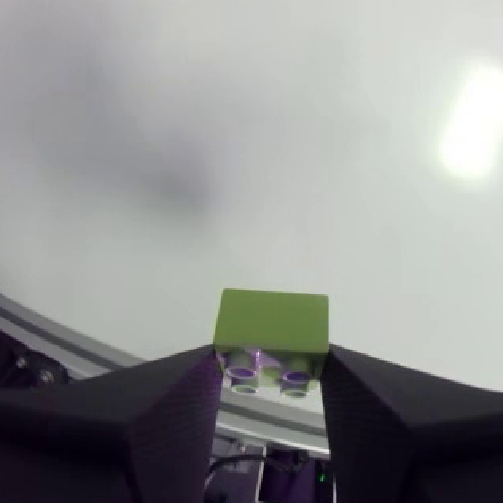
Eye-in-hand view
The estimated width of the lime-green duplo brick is 3 centimetres.
